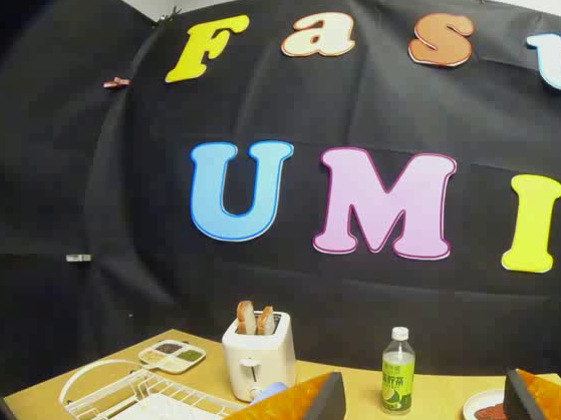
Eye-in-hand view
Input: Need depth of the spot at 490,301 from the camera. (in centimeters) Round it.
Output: roughly 66 cm
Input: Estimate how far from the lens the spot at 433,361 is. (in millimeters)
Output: roughly 695 mm
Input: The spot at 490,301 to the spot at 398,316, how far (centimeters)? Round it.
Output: roughly 24 cm
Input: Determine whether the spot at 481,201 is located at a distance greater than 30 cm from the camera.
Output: yep
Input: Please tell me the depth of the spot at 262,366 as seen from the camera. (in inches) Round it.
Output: roughly 21 in
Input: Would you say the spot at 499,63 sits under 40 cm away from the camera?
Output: nope
